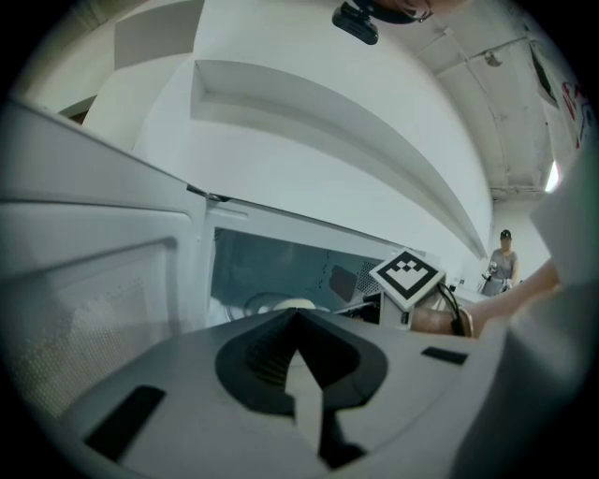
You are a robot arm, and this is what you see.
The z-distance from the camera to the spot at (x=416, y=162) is 54.2 cm.
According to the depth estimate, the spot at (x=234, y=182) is 43.2 cm from the camera.
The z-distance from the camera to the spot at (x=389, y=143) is 50.4 cm.
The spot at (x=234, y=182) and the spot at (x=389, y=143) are 68.2 cm apart.
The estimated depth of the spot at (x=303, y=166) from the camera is 49.3 cm.
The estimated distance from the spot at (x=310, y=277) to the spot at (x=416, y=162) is 77.4 cm.
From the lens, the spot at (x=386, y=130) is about 43.6 cm away.
